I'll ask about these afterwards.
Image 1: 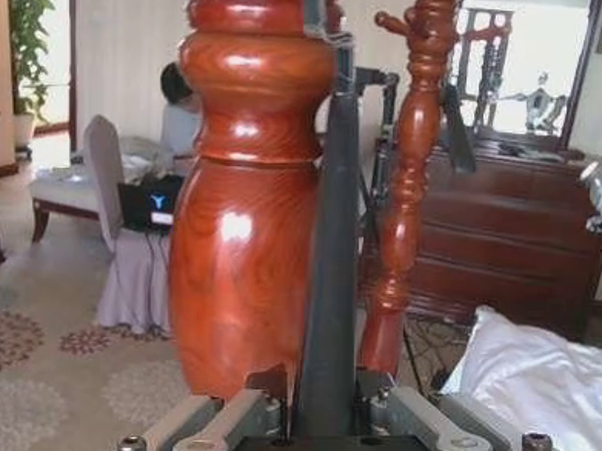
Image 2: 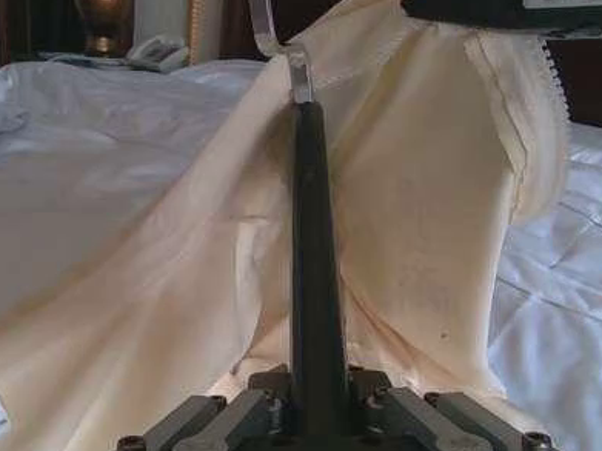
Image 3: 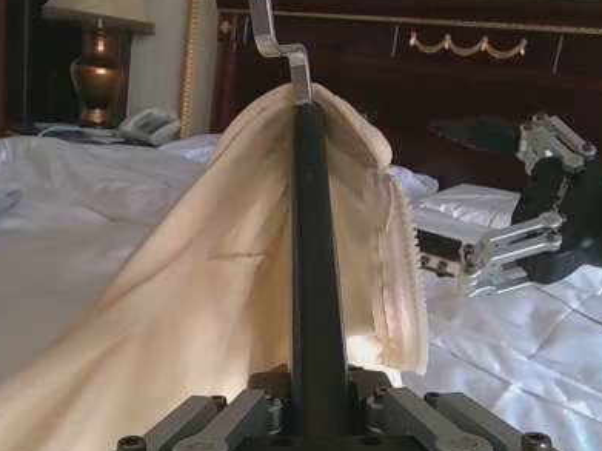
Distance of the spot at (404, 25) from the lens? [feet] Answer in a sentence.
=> It's about 6 ft away.
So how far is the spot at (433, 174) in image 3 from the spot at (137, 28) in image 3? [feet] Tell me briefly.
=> approx 4 ft
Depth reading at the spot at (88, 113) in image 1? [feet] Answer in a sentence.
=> The spot at (88, 113) in image 1 sits about 13 ft away.
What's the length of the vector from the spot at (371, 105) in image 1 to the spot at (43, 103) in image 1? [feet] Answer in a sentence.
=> That's roughly 11 ft.
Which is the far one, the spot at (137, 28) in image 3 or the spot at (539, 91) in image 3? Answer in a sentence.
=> The spot at (137, 28) in image 3 is further away.
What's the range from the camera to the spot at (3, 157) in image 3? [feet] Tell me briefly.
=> 5 ft, roughly.
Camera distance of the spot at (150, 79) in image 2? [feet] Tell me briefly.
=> Maybe 5 ft.
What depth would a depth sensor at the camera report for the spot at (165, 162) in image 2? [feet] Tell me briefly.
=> Around 3 ft.
